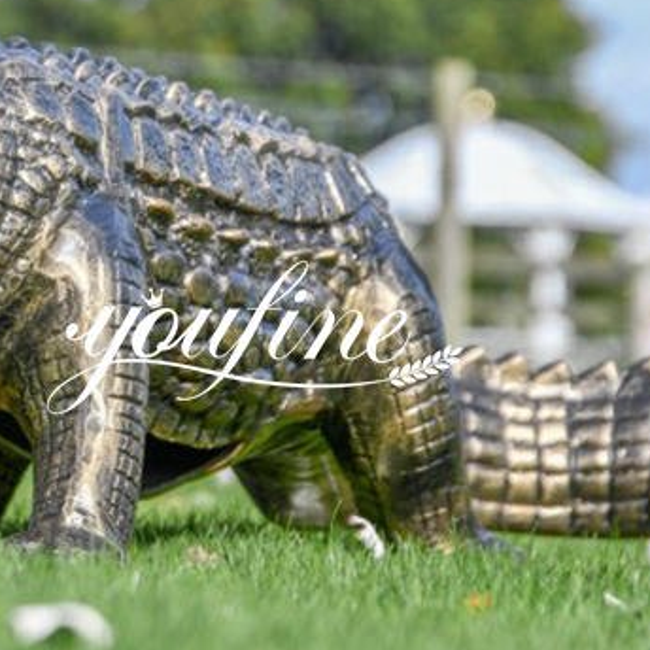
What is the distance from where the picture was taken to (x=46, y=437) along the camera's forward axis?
182 inches

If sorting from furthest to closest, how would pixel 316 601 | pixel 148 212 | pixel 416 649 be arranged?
pixel 148 212 → pixel 316 601 → pixel 416 649

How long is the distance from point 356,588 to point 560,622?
56 cm

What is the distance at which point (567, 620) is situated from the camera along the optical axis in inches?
156

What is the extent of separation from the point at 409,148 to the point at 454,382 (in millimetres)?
17988

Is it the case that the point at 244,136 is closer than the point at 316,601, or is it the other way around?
the point at 316,601

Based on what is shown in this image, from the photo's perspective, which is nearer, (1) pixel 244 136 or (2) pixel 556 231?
(1) pixel 244 136

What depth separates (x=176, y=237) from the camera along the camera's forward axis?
16.5 ft

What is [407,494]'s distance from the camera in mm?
5740

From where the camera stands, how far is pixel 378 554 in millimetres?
5164

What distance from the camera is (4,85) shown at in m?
4.83

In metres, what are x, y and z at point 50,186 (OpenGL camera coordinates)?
(-0.57, 0.29, -4.73)

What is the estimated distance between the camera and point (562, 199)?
79.9 ft

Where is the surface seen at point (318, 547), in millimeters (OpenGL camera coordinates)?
(-16, -524, -5444)

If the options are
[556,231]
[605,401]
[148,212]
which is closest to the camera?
[148,212]

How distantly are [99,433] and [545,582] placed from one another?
39.1 inches

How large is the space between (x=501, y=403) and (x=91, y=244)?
6.91 feet

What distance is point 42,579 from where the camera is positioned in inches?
151

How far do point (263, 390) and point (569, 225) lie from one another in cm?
1936

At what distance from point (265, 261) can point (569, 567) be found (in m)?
1.00

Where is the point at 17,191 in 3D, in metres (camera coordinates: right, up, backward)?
(-0.63, 0.27, -4.67)

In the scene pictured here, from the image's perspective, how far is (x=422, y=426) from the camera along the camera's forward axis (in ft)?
18.7

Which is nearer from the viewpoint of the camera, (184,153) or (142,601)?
(142,601)
